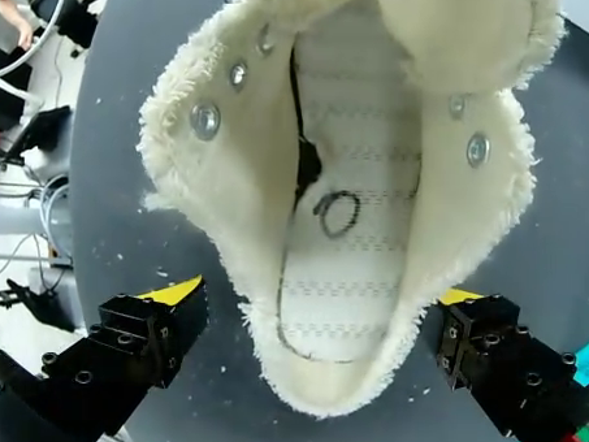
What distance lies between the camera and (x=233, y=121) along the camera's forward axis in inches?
3.05

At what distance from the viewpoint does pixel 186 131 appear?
0.062 meters

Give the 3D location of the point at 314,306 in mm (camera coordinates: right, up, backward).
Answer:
(10, -45, -141)

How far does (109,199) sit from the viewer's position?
16.5cm

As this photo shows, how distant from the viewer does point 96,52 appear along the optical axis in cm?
16.5

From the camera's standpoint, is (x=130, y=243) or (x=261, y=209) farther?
(x=130, y=243)

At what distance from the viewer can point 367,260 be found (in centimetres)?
13.8

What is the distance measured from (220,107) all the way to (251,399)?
0.179 m

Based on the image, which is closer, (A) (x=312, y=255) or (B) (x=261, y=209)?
(B) (x=261, y=209)

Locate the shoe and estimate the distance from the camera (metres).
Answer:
(350, 139), 0.140 metres

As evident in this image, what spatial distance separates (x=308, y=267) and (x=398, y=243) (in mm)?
48

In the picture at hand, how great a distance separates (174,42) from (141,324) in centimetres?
18.7

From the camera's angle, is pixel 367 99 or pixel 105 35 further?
pixel 105 35

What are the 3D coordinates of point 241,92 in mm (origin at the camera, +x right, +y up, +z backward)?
(-17, 39, -77)

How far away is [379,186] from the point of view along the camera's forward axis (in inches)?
5.39

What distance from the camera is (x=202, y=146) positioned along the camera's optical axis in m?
0.068

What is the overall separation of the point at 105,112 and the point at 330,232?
18.8 centimetres

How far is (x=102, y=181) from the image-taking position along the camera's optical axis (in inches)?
6.50
